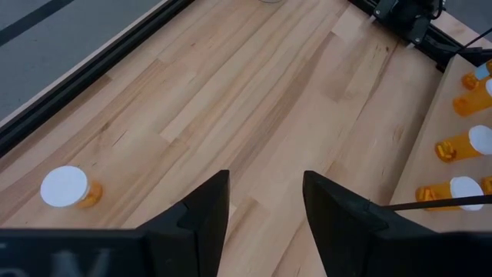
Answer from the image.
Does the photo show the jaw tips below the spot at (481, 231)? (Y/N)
N
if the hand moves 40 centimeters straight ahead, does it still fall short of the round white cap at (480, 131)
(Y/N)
N
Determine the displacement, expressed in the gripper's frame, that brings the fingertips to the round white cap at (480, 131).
34.2 centimeters right, 5.9 centimeters down, 26.0 centimeters forward
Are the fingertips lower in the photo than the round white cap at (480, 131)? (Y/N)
Y
